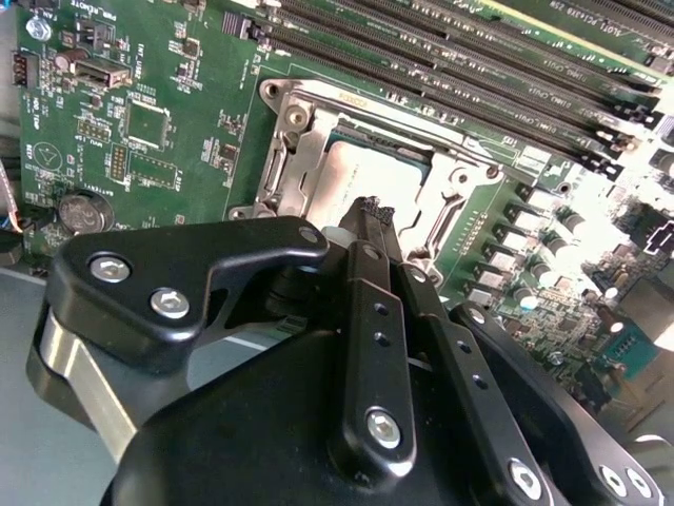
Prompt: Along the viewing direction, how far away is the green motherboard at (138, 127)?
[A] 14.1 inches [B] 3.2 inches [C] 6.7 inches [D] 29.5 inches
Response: [C] 6.7 inches

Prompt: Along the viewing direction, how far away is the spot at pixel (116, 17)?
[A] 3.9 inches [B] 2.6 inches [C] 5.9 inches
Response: [C] 5.9 inches

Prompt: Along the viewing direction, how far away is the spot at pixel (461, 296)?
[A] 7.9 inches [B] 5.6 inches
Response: [A] 7.9 inches

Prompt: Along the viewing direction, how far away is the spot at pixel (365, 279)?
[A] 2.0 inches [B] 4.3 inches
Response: [B] 4.3 inches

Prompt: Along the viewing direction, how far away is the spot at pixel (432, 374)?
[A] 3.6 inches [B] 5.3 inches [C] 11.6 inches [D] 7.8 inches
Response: [A] 3.6 inches

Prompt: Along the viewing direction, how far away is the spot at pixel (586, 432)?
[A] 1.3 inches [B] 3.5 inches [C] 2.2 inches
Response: [B] 3.5 inches

